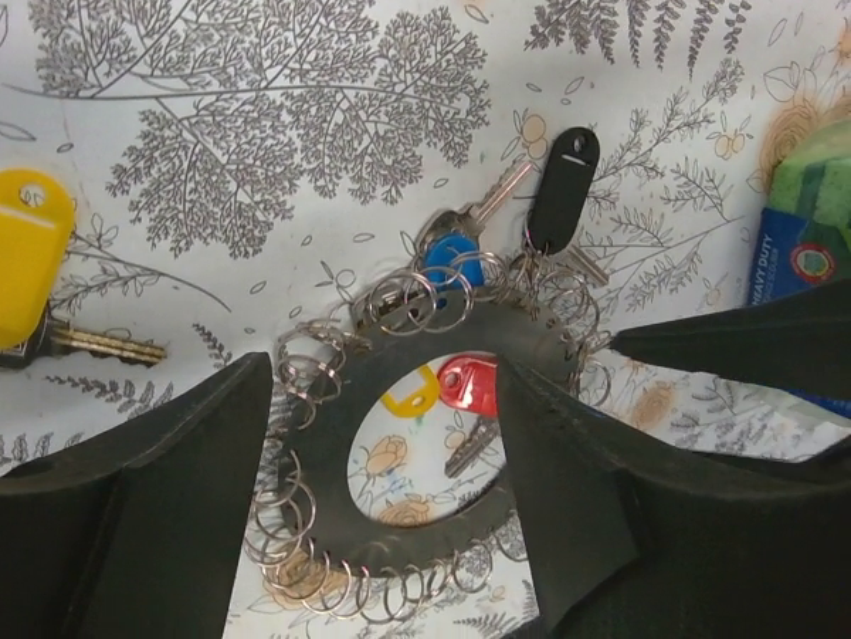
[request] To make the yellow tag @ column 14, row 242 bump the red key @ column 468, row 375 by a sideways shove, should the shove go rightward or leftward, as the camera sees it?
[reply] Rightward.
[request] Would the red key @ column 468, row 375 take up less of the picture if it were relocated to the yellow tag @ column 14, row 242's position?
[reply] No.
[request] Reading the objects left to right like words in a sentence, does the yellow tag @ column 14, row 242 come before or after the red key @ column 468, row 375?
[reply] Before.
